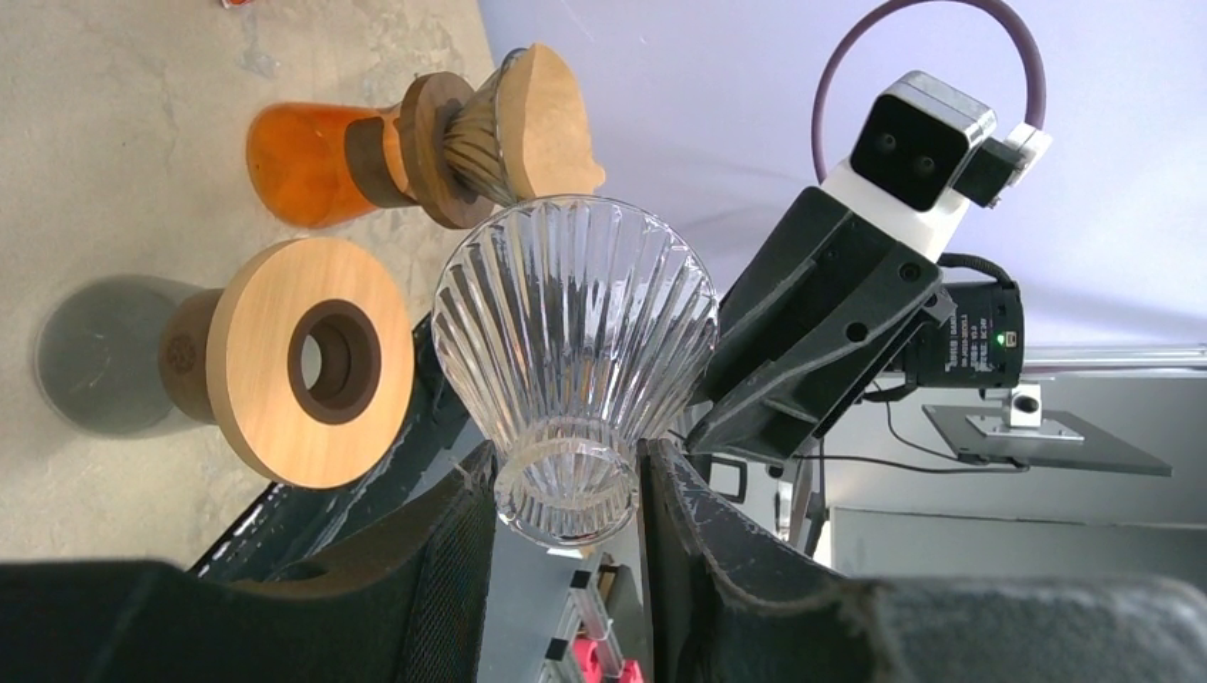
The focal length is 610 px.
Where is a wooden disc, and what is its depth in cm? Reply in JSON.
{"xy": [312, 433], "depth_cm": 28.0}
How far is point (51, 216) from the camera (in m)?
0.303
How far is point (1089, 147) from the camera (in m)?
0.659
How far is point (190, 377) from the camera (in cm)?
27.4
